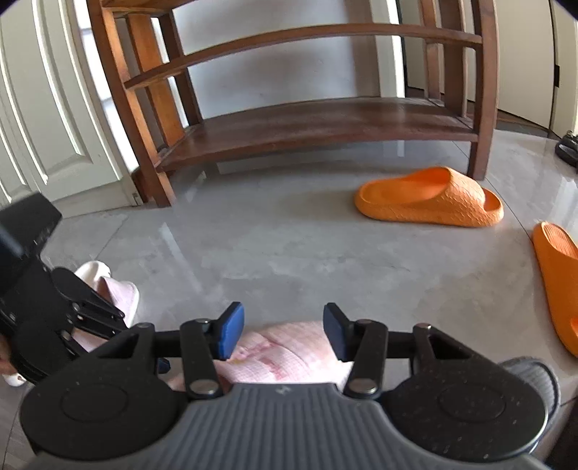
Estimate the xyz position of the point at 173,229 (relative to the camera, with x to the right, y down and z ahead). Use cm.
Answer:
(-23.1, -3.0, 50.0)

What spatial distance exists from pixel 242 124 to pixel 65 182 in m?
0.506

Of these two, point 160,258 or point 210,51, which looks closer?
point 210,51

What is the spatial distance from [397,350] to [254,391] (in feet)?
0.173

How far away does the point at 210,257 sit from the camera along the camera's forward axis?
42.4cm

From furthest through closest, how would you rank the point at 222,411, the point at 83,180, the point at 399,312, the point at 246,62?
the point at 246,62
the point at 83,180
the point at 399,312
the point at 222,411

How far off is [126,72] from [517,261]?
30.07 inches

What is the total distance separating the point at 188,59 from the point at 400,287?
47.9 cm

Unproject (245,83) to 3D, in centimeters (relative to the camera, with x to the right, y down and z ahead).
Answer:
(-13.2, -48.5, 70.1)

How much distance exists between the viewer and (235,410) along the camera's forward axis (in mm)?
49

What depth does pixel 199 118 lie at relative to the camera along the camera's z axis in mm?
690

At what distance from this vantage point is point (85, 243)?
51.5 centimetres

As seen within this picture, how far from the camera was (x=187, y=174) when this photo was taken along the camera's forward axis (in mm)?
685

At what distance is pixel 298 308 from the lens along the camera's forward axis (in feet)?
1.076

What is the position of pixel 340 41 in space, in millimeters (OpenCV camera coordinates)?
(143, -568, 589)

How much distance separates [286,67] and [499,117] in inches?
35.11

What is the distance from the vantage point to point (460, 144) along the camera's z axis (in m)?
0.605

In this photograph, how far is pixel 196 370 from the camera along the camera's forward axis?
0.203ft

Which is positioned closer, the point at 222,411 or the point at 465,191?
the point at 222,411

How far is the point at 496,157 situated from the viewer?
0.535m

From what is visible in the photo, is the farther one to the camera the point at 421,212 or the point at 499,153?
the point at 499,153

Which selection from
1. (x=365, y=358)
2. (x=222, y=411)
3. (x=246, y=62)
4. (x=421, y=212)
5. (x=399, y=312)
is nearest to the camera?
(x=222, y=411)

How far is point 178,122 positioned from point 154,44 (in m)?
0.228
